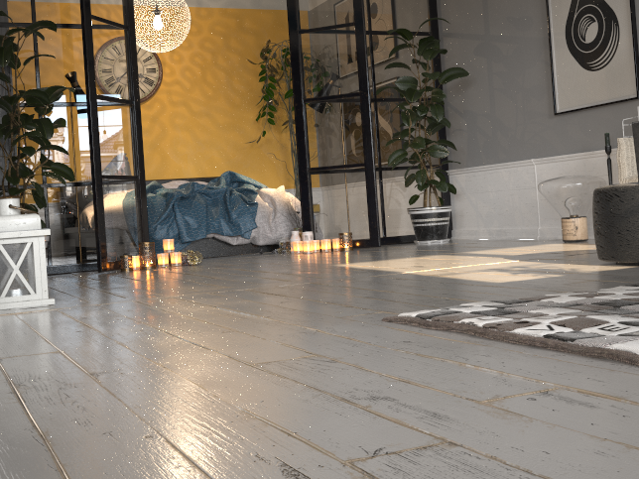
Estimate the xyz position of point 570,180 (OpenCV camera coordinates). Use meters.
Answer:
(1.60, -0.38, 5.61)

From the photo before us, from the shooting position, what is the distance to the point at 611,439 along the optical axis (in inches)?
44.7

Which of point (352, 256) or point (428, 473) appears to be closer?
point (428, 473)

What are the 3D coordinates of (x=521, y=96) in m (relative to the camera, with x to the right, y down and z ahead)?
(1.53, -1.08, 6.60)

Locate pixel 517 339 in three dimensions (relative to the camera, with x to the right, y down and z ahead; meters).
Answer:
(0.43, 0.21, 1.90)

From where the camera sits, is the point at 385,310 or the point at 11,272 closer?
the point at 385,310

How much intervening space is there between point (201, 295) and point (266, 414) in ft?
7.63

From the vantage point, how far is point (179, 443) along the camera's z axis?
126cm

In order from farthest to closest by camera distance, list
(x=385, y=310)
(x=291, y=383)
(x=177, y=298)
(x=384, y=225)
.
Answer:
1. (x=384, y=225)
2. (x=177, y=298)
3. (x=385, y=310)
4. (x=291, y=383)

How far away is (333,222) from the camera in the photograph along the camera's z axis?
22.8ft

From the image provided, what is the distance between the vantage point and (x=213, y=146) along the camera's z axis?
31.1 ft

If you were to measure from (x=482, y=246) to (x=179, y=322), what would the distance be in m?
3.65

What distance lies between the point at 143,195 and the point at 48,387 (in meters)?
4.79

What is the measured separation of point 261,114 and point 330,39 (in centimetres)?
294

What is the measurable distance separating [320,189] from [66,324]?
4209 millimetres

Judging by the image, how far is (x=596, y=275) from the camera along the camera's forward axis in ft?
11.1

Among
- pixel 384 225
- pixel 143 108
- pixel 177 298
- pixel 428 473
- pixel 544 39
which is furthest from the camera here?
pixel 143 108

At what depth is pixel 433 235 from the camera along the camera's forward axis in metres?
6.95

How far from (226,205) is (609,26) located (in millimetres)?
3314

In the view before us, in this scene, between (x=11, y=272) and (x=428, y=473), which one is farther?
(x=11, y=272)

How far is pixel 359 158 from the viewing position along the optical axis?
685 cm

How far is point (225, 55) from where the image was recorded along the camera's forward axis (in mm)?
9553

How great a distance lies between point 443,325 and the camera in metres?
2.18
